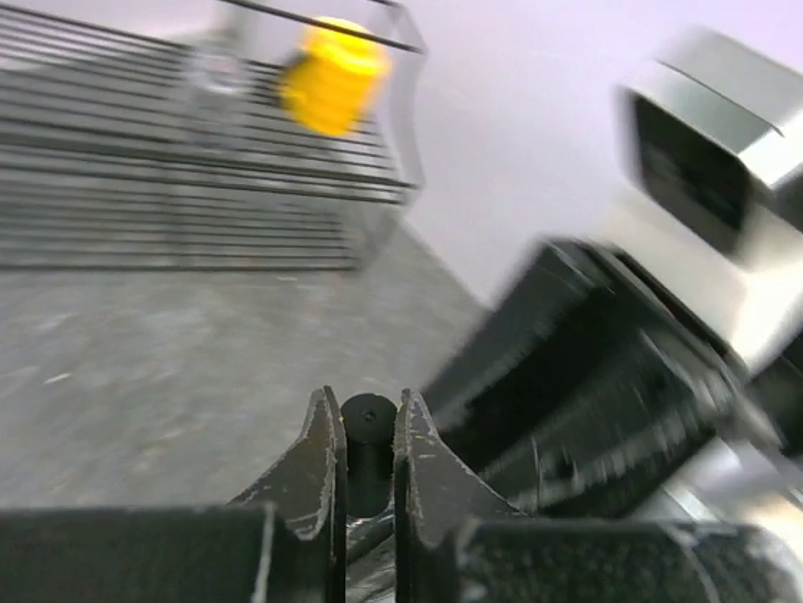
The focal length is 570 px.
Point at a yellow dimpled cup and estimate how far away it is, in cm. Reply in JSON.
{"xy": [328, 88], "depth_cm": 56.4}
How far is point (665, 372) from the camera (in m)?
0.131
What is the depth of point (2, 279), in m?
0.507
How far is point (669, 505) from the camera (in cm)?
15.5
